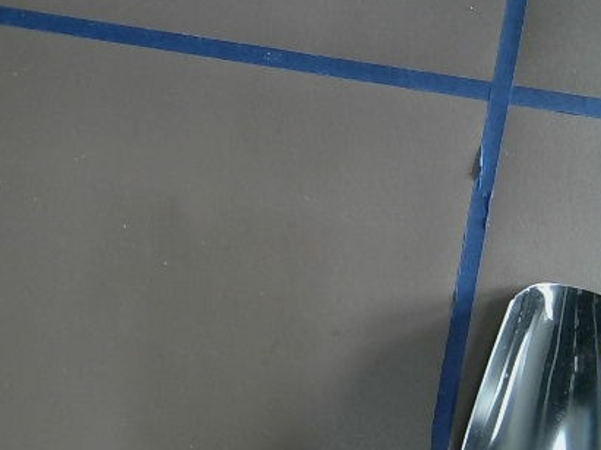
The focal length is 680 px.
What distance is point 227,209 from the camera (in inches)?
14.37

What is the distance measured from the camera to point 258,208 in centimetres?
36.4

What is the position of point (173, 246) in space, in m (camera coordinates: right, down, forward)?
(-0.069, 0.012, 0.366)

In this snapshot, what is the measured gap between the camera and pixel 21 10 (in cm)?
37.7

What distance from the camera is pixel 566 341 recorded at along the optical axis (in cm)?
33.5

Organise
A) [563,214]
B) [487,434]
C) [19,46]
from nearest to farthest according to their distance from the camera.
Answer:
[487,434] → [563,214] → [19,46]

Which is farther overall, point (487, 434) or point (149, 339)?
point (149, 339)

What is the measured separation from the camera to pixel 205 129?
1.205 feet

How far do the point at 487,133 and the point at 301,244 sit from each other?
11.4 centimetres

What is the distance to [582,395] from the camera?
1.077 ft

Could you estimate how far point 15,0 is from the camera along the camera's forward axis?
14.89 inches

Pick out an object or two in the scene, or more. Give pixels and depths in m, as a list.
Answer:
- metal scoop [565, 443]: 0.326 m

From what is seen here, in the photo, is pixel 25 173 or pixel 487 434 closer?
pixel 487 434

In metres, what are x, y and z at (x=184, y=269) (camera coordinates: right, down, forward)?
(-0.062, 0.024, 0.366)

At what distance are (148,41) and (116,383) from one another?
187 millimetres

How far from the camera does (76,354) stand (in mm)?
368

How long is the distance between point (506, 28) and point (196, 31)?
0.543 ft
